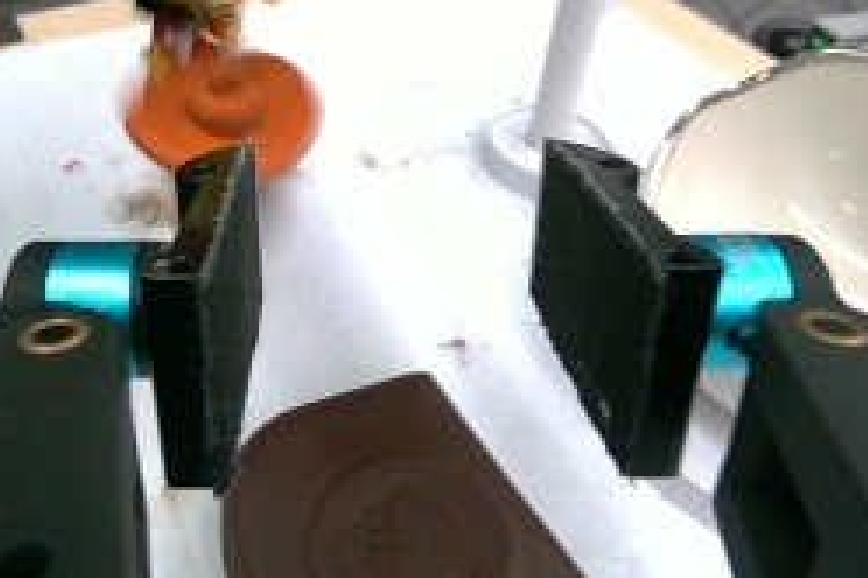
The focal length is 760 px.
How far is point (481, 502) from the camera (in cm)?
21.9
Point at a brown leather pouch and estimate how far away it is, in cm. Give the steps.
Pixel: (397, 569)
Endpoints: (225, 521), (540, 521)
Span in the image = 540 - 225 = 315 px
Real span: about 8.9 cm
Distance from the camera = focal length * real span / span in the image = 760 * 8.9 / 315 = 21.5 cm
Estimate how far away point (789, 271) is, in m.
0.083
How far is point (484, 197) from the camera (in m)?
0.358
